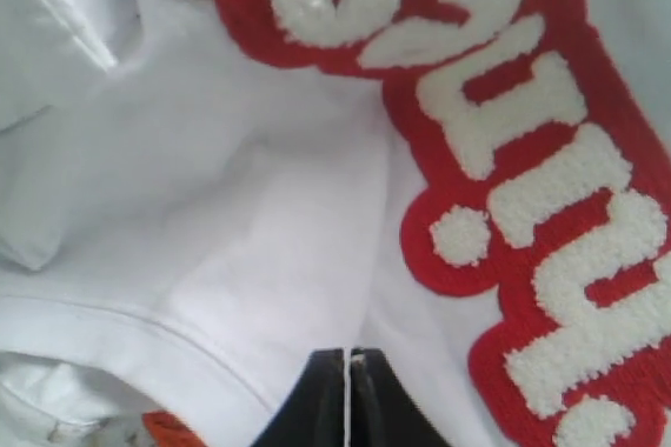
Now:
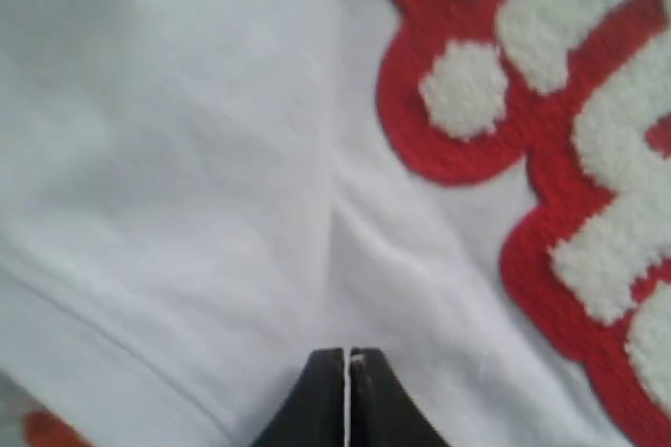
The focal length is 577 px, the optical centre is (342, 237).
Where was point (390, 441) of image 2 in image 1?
on the gripper
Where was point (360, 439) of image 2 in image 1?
on the gripper
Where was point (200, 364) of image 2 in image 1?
hidden
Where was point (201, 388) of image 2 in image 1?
hidden
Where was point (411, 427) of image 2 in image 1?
on the gripper
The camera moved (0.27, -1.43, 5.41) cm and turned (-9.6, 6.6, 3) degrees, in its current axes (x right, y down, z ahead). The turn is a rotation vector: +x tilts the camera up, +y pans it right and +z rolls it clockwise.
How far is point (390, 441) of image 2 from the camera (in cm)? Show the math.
In image 1: it moves with the camera, so can't triangulate
Estimated depth ≈ 8.1 cm
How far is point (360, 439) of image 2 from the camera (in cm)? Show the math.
In image 1: it moves with the camera, so can't triangulate
Estimated depth ≈ 9.4 cm
